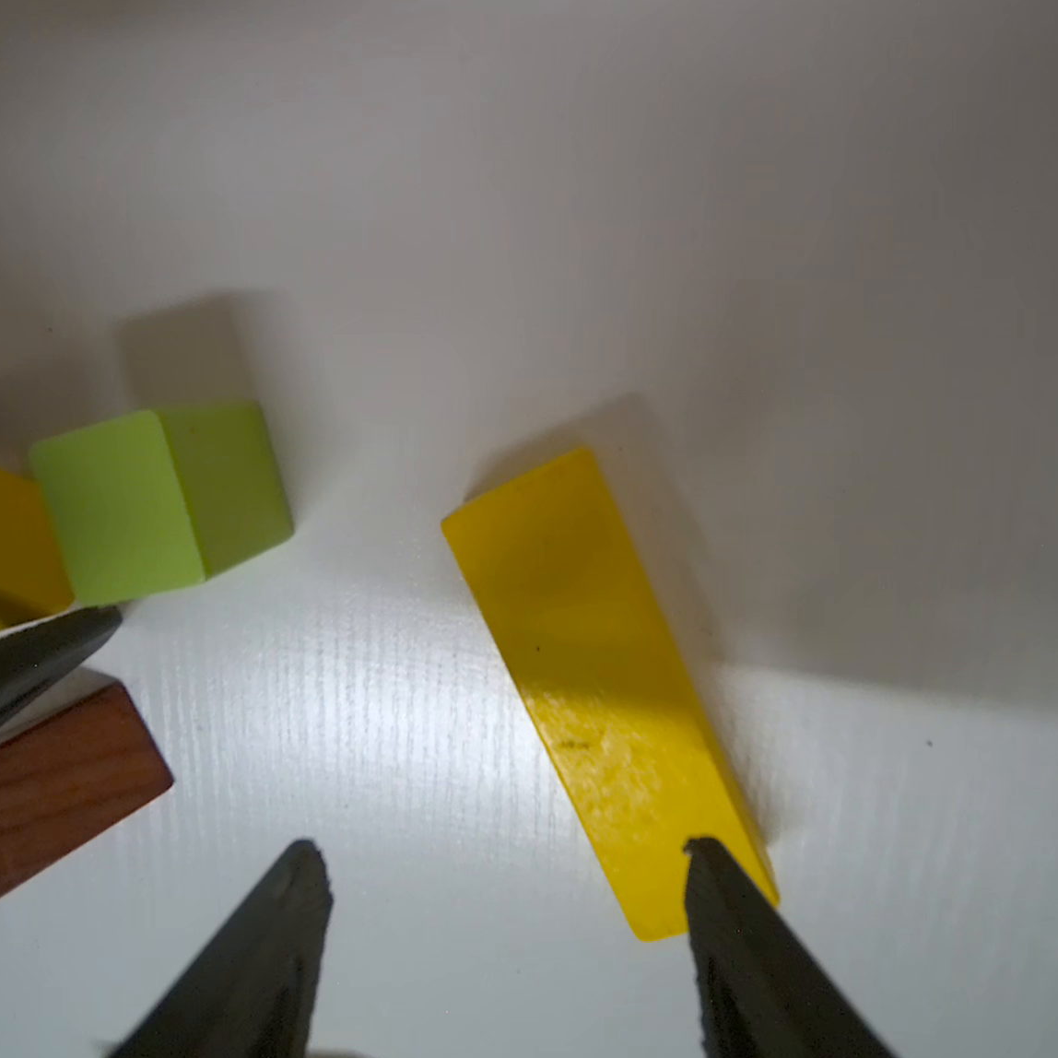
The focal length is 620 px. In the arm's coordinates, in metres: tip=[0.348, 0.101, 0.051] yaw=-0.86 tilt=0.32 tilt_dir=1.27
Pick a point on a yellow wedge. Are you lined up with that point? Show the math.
Yellow wedge: at (601, 673)
Spot straight below the gripper: (532, 729)
Offset right in the picture ≈ 0.014 m
Offset up in the picture ≈ 0.021 m
Picture right, in the arm's axes = (cos(yaw), sin(yaw)) = (cos(-0.86), sin(-0.86)) = (0.652, -0.758)
Picture up, in the arm's axes = (-sin(yaw), cos(yaw)) = (0.758, 0.652)
Move = offset right · picture right + offset up · picture up = 0.014 · (0.652, -0.758) + 0.021 · (0.758, 0.652) = (0.025, 0.003) m
Target = tip + move = (0.348, 0.101) + (0.025, 0.003) = (0.373, 0.104) m
Length of the move = √(0.025² + 0.003²) = 0.025 m
Lined up (within 0.02 m)? 0.025 ≥ 0.02, so no
